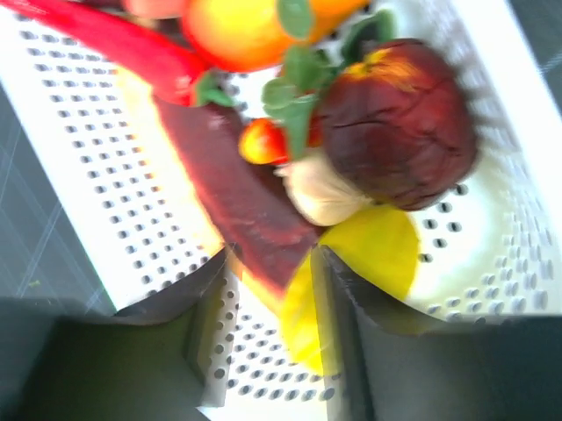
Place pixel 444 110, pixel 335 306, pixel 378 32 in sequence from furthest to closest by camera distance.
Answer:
pixel 378 32, pixel 444 110, pixel 335 306

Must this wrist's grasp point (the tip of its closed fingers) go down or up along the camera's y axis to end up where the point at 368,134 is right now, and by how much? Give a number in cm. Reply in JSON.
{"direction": "up", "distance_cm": 5.0}

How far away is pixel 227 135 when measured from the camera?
22.1 cm

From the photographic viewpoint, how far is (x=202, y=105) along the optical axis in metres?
0.221

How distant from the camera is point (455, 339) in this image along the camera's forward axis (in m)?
0.038

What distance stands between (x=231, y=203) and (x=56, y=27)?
160 millimetres

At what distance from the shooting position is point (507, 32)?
0.102 meters

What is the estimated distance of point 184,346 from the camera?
0.195ft

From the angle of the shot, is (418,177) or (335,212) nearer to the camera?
(418,177)

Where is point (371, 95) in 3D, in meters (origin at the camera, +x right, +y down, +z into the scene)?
(0.037, -0.047, 0.141)

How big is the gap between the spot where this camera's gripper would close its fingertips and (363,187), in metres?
0.049

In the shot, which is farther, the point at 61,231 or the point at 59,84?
the point at 61,231

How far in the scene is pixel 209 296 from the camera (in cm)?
8.5

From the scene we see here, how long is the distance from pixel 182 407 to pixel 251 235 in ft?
0.528

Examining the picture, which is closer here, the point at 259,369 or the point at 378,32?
the point at 378,32

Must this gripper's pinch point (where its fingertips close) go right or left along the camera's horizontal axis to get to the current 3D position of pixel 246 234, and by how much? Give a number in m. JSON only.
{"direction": "left", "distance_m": 0.021}

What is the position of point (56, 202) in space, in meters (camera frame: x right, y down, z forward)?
(-0.270, -0.009, 0.407)

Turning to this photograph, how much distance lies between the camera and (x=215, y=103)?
0.219 m

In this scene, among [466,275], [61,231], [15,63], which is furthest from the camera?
[61,231]

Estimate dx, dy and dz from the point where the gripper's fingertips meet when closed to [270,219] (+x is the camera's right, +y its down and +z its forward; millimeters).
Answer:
(-4, -12, 69)

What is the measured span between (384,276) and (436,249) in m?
0.044

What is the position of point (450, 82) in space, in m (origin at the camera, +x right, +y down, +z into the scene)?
(0.068, -0.051, 0.137)

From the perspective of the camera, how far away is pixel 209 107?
8.73 inches

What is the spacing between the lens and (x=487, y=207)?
17.6 cm

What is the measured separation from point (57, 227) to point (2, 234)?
6.85 inches

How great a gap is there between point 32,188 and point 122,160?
0.845ft

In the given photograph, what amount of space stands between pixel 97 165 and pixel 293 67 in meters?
0.170
